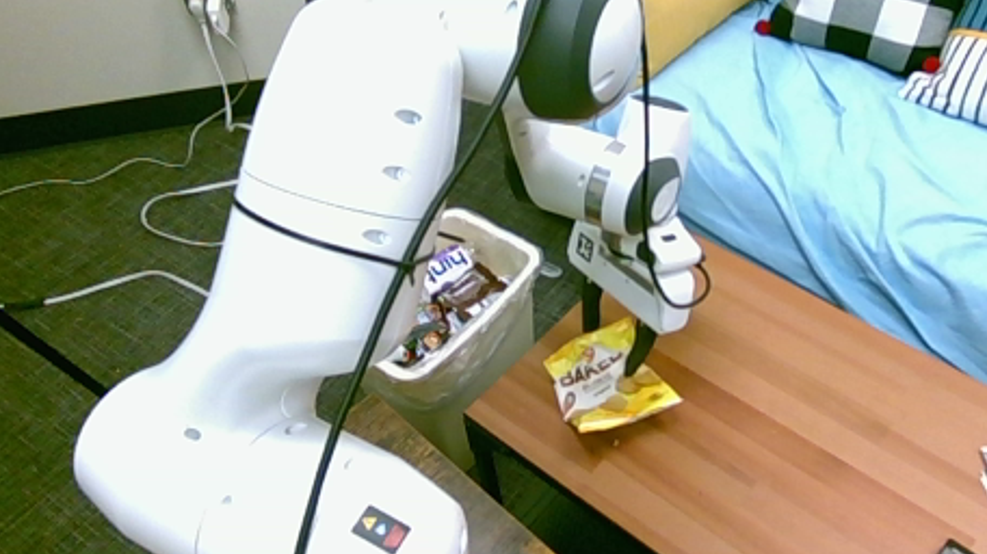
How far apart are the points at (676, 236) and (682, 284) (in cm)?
5.6
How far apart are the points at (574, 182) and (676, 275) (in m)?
0.177
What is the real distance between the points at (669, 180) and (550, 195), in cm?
12.7
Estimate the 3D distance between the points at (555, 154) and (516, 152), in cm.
4.4
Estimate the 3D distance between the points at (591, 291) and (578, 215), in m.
0.218
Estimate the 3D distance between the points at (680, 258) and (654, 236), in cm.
3.9
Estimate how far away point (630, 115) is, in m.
0.931
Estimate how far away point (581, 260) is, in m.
1.100
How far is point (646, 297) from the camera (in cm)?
100.4
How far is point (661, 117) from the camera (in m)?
0.915
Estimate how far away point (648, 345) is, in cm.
105.5
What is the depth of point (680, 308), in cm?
98.6
